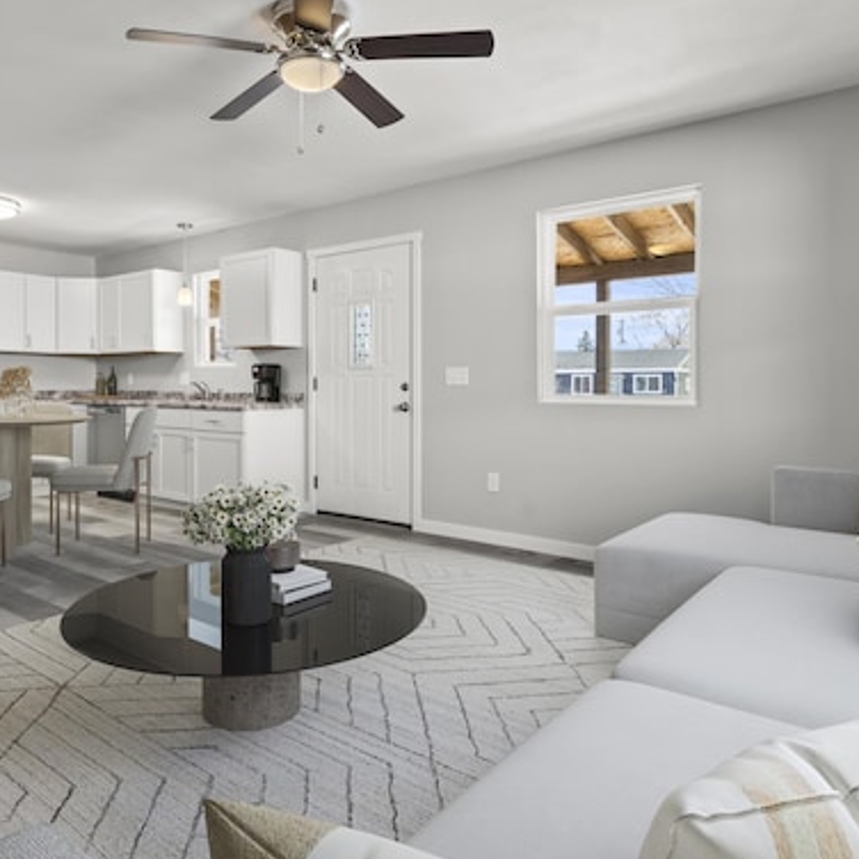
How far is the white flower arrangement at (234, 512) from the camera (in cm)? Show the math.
Edges: (183, 520), (299, 514)
Real size: about 33.3 cm
Size in pixels = sqrt((299 - 183)^2 + (520 - 514)^2) = 116 px
Focal length: about 720 px
Distance from the camera = focal length * real size / size in pixels = 720 * 33.3 / 116 = 206.7 cm
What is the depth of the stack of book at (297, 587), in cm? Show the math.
Edges: (272, 594), (328, 574)
Real size: about 19.2 cm
Size in pixels = sqrt((328 - 272)^2 + (594 - 574)^2) = 59 px
Distance from the camera = focal length * real size / size in pixels = 720 * 19.2 / 59 = 234.3 cm
